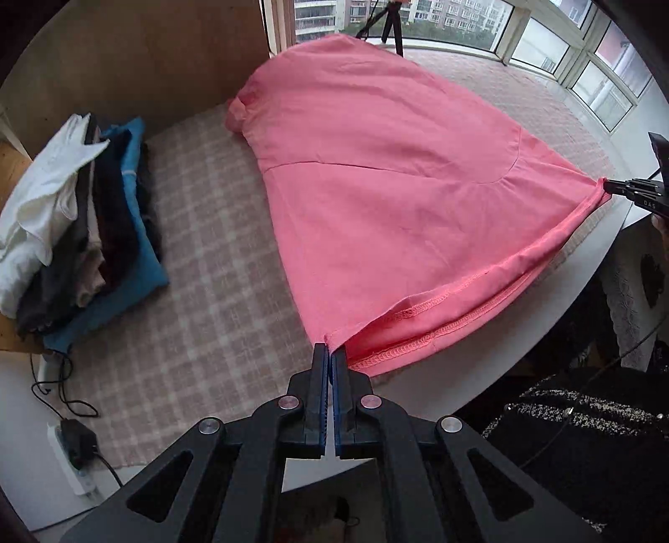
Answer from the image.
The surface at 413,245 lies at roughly 0.189 m from the camera.
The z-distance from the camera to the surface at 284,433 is 0.067 m.
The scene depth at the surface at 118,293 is 0.237 m.
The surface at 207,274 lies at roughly 0.291 m from the camera.
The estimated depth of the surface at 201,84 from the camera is 0.328 m.
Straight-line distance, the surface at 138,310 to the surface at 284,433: 0.322 m.
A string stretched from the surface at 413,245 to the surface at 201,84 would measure 0.478 m.
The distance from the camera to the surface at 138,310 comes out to 0.275 m.
